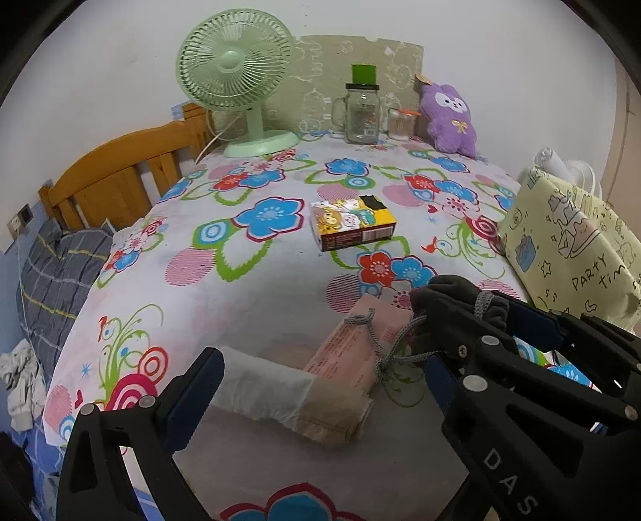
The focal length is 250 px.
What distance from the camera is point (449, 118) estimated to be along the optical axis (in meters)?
0.430

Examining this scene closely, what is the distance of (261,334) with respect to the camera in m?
0.165

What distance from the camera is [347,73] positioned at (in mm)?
457

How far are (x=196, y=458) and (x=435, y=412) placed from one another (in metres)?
0.144

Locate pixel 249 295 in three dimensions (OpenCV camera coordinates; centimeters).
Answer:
(-5.9, 1.2, 19.0)

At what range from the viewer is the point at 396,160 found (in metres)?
0.399

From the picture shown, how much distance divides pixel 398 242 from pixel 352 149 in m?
0.314

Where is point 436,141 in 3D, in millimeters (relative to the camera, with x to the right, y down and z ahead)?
(266, -327, 470)

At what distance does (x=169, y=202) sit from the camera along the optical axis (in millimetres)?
328

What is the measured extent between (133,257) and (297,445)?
10.77 inches

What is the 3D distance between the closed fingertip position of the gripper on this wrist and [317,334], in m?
0.034

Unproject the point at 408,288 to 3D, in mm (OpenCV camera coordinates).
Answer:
(68, 7, 189)

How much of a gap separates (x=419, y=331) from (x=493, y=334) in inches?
2.09

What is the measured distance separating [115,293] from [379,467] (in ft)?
0.927

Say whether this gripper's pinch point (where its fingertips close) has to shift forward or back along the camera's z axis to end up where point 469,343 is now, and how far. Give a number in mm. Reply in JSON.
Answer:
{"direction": "back", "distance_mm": 49}

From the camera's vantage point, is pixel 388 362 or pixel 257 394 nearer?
pixel 257 394

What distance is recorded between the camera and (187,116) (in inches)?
18.29

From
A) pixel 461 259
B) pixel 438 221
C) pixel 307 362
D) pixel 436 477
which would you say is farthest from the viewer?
pixel 438 221

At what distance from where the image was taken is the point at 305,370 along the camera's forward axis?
0.137m

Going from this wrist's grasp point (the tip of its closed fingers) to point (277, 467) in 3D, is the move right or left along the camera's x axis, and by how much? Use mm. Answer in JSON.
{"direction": "left", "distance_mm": 25}

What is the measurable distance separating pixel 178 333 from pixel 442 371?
0.177 meters

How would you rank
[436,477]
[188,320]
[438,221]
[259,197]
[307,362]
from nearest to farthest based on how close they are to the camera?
1. [436,477]
2. [307,362]
3. [188,320]
4. [438,221]
5. [259,197]

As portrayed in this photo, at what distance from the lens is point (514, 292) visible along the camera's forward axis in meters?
0.180

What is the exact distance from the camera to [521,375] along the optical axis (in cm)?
5.1

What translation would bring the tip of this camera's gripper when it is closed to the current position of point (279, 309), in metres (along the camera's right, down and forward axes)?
(-0.032, -0.013, 0.049)

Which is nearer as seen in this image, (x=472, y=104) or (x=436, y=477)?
(x=436, y=477)

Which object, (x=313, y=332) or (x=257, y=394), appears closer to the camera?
(x=257, y=394)
